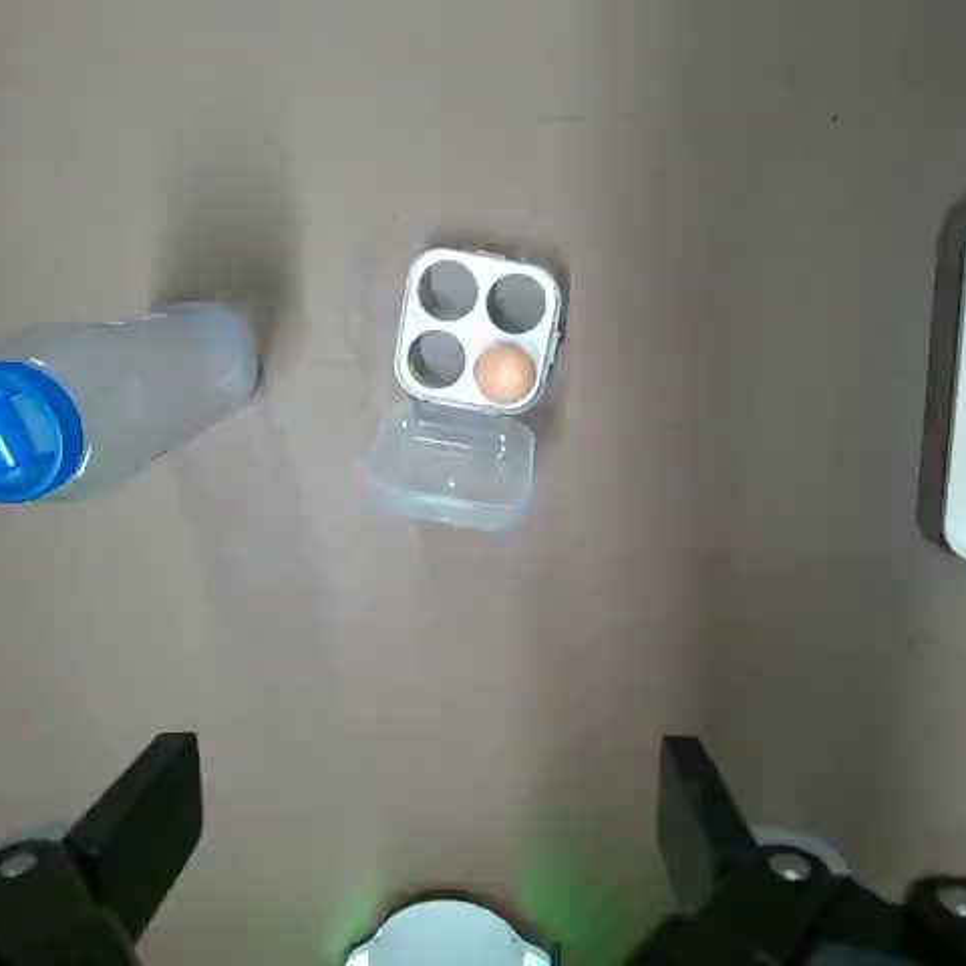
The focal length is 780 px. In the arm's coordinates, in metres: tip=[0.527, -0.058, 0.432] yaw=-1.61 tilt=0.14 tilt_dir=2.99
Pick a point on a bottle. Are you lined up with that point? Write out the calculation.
Bottle: pixel (63, 407)
Going straight down, the gripper lands at: (483, 412)
Offset right in the image ≈ -0.183 m
Offset up in the image ≈ 0.037 m
Image right, in the arm's axes = (cos(yaw), sin(yaw)) = (cos(-1.61), sin(-1.61)) = (-0.039, -0.999)
Image up, in the arm's axes = (-sin(yaw), cos(yaw)) = (0.999, -0.039)
Move = offset right · image right + offset up · image up = -0.183 · (-0.039, -0.999) + 0.037 · (0.999, -0.039) = (0.044, 0.181) m
Goal = tip + move = (0.527, -0.058) + (0.044, 0.181) = (0.571, 0.123) m
Length of the move = √(0.044² + 0.181²) = 0.186 m
Lined up (within 0.02 m)? 0.186 ≥ 0.02, so no
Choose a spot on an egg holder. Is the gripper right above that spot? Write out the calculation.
Egg holder: pixel (453, 453)
Going straight down, the gripper lands at: (483, 412)
Offset right in the image ≈ -0.019 m
Offset up in the image ≈ -0.023 m
Image right, in the arm's axes = (cos(yaw), sin(yaw)) = (cos(-1.61), sin(-1.61)) = (-0.039, -0.999)
Image up, in the arm's axes = (-sin(yaw), cos(yaw)) = (0.999, -0.039)
Move = offset right · image right + offset up · image up = -0.019 · (-0.039, -0.999) + (-0.023) · (0.999, -0.039) = (-0.022, 0.020) m
Goal = tip + move = (0.527, -0.058) + (-0.022, 0.020) = (0.505, -0.038) m
Length of the move = √((-0.022)² + 0.020²) = 0.030 m
Lined up (within 0.02 m)? 0.030 ≥ 0.02, so no
